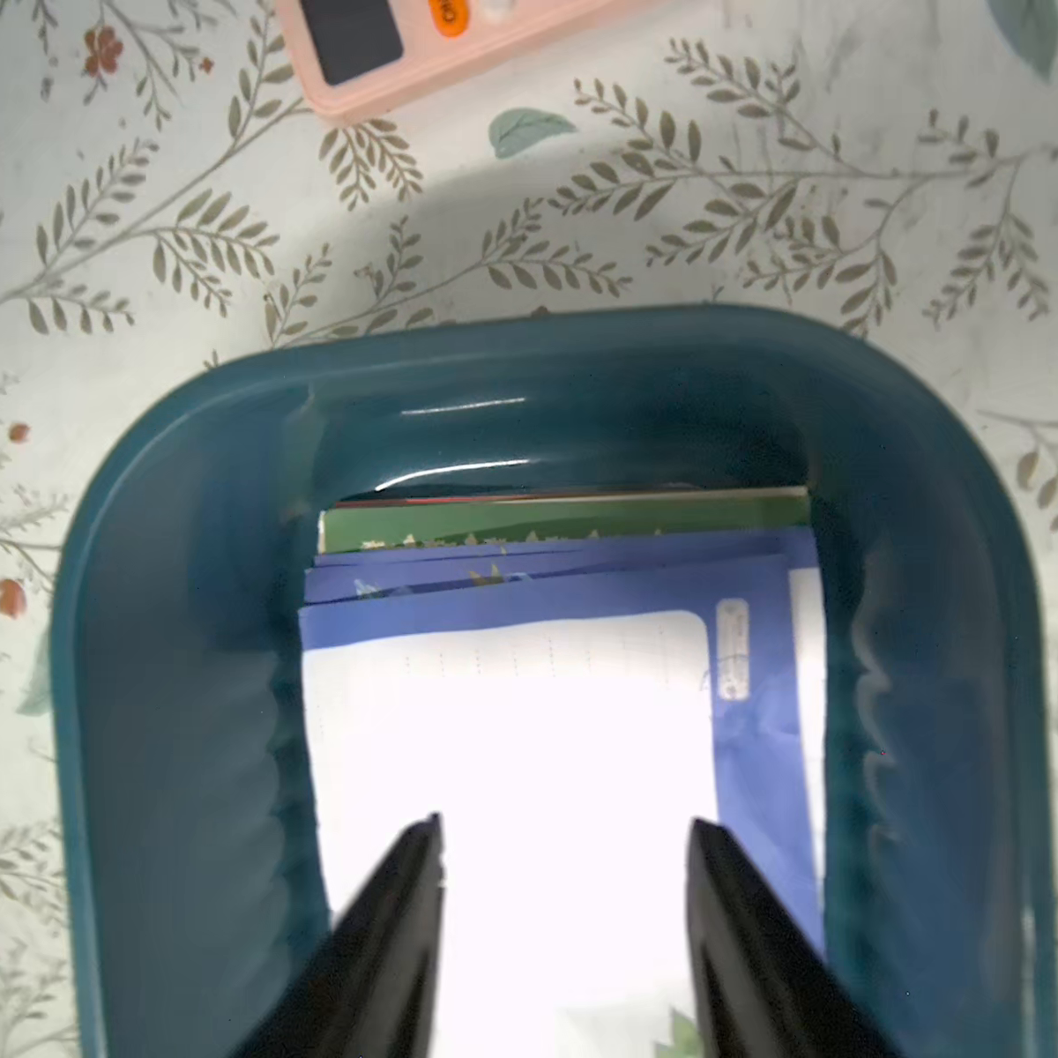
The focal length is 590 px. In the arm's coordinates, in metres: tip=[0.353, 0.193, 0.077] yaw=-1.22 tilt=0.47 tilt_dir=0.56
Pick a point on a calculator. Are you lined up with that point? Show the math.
Calculator: pixel (376, 53)
Spot straight below the gripper: (600, 726)
Offset right in the image: about -0.055 m
Offset up in the image: about 0.159 m
Image right, in the arm's axes = (cos(yaw), sin(yaw)) = (cos(-1.22), sin(-1.22)) = (0.344, -0.939)
Image up, in the arm's axes = (-sin(yaw), cos(yaw)) = (0.939, 0.344)
Move = offset right * image right + offset up * image up = -0.055 * (0.344, -0.939) + 0.159 * (0.939, 0.344) = (0.130, 0.106) m
Target = tip + move = (0.353, 0.193) + (0.130, 0.106) = (0.483, 0.299) m
Distance to move = sqrt(0.130^2 + 0.106^2) = 0.168 m
Lined up (within 0.02 m)? 0.168 >= 0.02, so no
